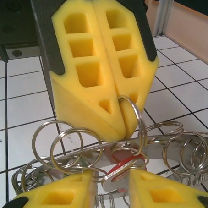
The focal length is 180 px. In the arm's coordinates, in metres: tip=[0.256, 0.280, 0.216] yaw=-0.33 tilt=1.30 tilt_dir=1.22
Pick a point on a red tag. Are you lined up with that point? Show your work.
Red tag: pixel (123, 161)
Spot straight below the gripper: (112, 178)
Gap right in the image: about 0.005 m
Gap up in the image: about 0.006 m
Image right, in the arm's axes = (cos(yaw), sin(yaw)) = (cos(-0.33), sin(-0.33)) = (0.946, -0.324)
Image up, in the arm's axes = (-sin(yaw), cos(yaw)) = (0.324, 0.946)
Move = gap right * image right + gap up * image up = 0.005 * (0.946, -0.324) + 0.006 * (0.324, 0.946) = (0.007, 0.004) m
New position = tip + move = (0.256, 0.280) + (0.007, 0.004) = (0.263, 0.284) m
Length of the move = sqrt(0.007^2 + 0.004^2) = 0.008 m
Lined up (within 0.02 m)? 0.008 < 0.02, so yes
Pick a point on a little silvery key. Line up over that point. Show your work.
Little silvery key: pixel (117, 172)
Spot straight below the gripper: (112, 178)
Gap right in the image: about 0.003 m
Gap up in the image: about 0.002 m
Image right, in the arm's axes = (cos(yaw), sin(yaw)) = (cos(-0.33), sin(-0.33)) = (0.946, -0.324)
Image up, in the arm's axes = (-sin(yaw), cos(yaw)) = (0.324, 0.946)
Move = gap right * image right + gap up * image up = 0.003 * (0.946, -0.324) + 0.002 * (0.324, 0.946) = (0.003, 0.001) m
New position = tip + move = (0.256, 0.280) + (0.003, 0.001) = (0.259, 0.281) m
Length of the move = sqrt(0.003^2 + 0.001^2) = 0.003 m
Lined up already (within 0.02 m)? 0.003 < 0.02, so yes
